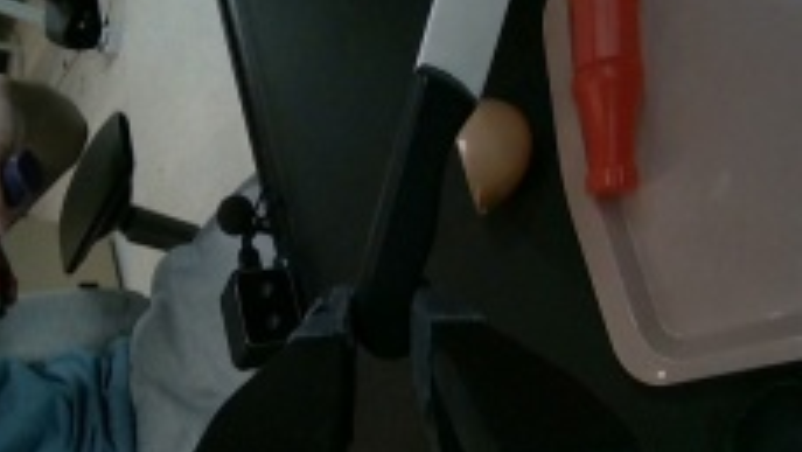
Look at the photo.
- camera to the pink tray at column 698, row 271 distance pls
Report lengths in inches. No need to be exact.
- ~8 in.
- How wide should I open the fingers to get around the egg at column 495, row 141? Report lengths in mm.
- ~29 mm.
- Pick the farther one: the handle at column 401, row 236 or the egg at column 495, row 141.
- The egg.
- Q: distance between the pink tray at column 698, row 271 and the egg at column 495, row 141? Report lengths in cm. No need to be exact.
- ~9 cm.
